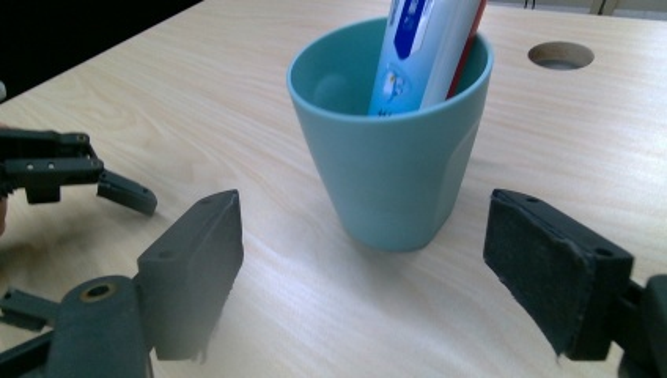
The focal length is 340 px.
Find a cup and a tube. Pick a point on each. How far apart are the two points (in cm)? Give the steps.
Cup: at (394, 148), depth ~ 12.7 cm
Tube: at (428, 48), depth ~ 13.8 cm
Gap in the image plane ~ 4.5 cm
Depth gap = 13.8 - 12.7 = 1.1 cm
Total distance = sqrt(gap in the image plane**2 + depth gap**2) = sqrt(4.5**2 + 1.1**2) = 4.6 cm
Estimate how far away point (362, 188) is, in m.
0.15
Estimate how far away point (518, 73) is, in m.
0.29
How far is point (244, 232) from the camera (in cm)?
22.3
